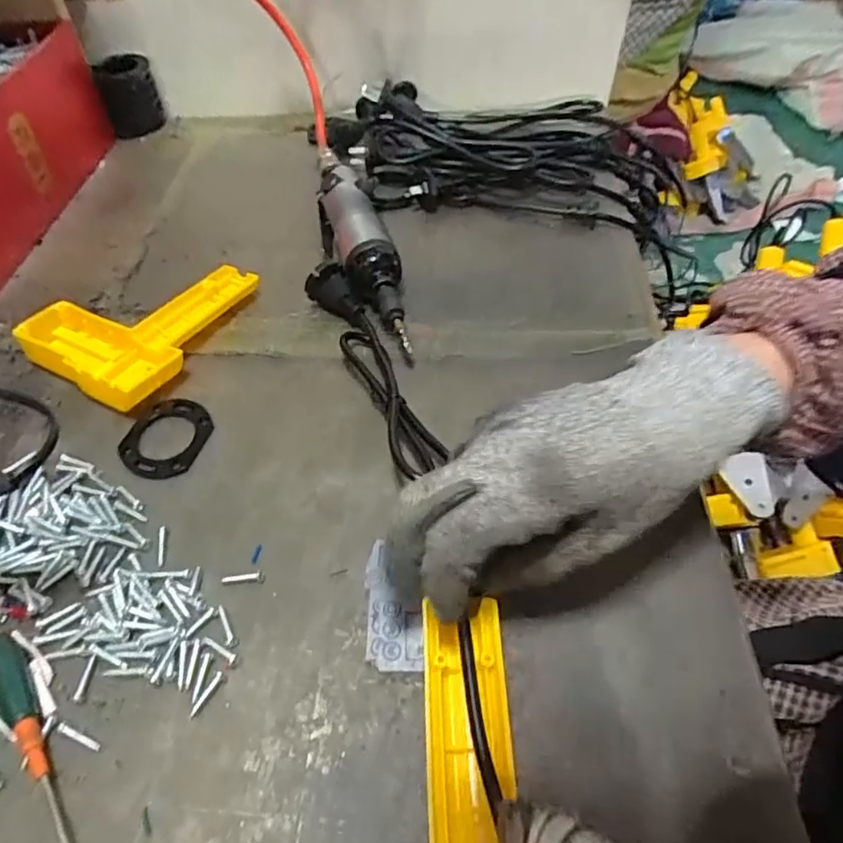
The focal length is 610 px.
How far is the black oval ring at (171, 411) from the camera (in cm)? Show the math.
Edges: (195, 401), (139, 476)
Real span across the line of sight ≈ 5.9 cm
Span in pixels = √((195 - 139)² + (476 - 401)²) = 94 px
Distance = focal length · real span / span in pixels = 610 · 5.9 / 94 = 38.3 cm
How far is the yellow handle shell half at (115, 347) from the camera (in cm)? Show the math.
Edges: (12, 335), (259, 282)
Real span across the line of sight ≈ 18.3 cm
Span in pixels = √((259 - 12)² + (335 - 282)²) = 253 px
Distance = focal length · real span / span in pixels = 610 · 18.3 / 253 = 44.1 cm
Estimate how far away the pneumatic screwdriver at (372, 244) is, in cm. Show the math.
Edges: (327, 149), (411, 365)
Real span across the line of sight ≈ 18.4 cm
Span in pixels = √((411 - 327)² + (365 - 149)²) = 232 px
Distance = focal length · real span / span in pixels = 610 · 18.4 / 232 = 48.4 cm
